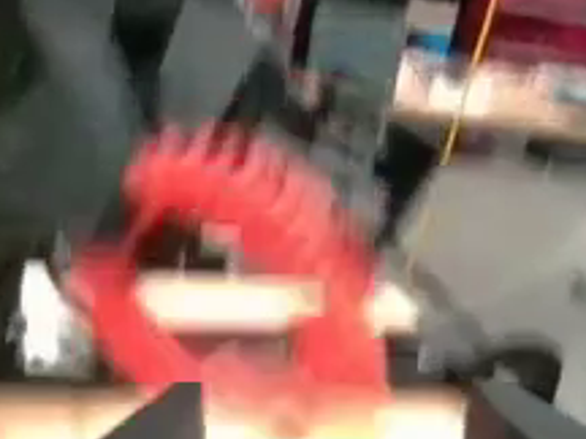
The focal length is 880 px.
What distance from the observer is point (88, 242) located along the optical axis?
13.3 centimetres

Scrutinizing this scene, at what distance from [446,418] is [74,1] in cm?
53.3

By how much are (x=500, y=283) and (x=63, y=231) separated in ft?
10.647

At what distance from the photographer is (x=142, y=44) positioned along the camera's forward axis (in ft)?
0.644

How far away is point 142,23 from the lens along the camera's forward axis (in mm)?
198

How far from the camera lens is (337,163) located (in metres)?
0.230

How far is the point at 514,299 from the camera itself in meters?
3.126

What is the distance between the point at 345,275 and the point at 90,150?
1.79 inches

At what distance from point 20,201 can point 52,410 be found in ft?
1.466

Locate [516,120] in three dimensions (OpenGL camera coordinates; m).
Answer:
(0.582, 0.256, -2.342)

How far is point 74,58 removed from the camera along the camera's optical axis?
15.8cm

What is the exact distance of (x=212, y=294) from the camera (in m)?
0.756

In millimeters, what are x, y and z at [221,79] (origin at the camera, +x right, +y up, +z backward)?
(-15, 29, -183)

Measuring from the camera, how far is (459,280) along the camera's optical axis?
3.207 meters

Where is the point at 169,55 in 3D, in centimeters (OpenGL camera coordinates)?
(-2.5, 3.3, -17.8)

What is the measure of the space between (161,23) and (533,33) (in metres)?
5.141

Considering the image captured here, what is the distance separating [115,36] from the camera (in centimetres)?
19.5

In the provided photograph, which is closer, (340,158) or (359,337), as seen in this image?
(359,337)
